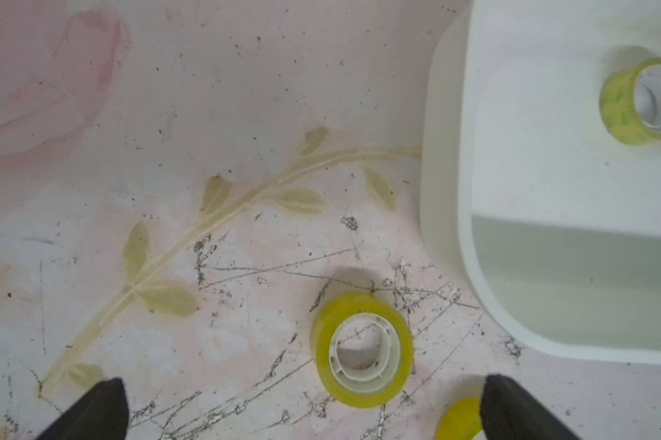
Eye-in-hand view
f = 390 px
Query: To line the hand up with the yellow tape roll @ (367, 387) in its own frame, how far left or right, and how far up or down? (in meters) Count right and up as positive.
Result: (0.030, -0.082)
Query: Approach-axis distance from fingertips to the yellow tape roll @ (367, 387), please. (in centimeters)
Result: 6.6
